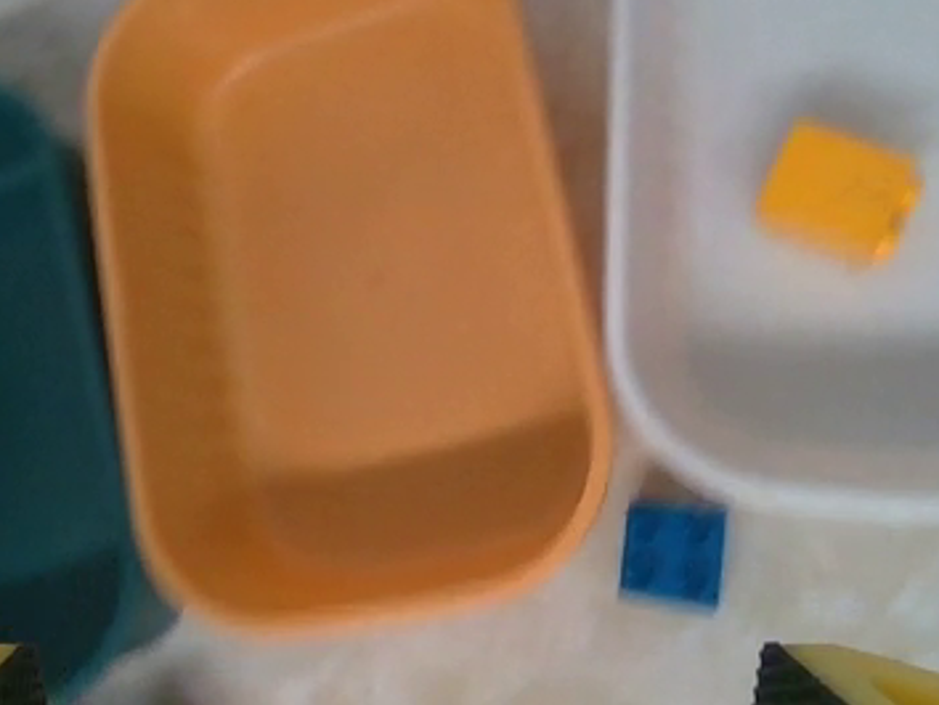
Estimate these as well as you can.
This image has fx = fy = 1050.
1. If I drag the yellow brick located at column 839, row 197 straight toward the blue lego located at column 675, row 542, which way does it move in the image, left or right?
Left.
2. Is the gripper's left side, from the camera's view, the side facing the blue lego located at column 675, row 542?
No.
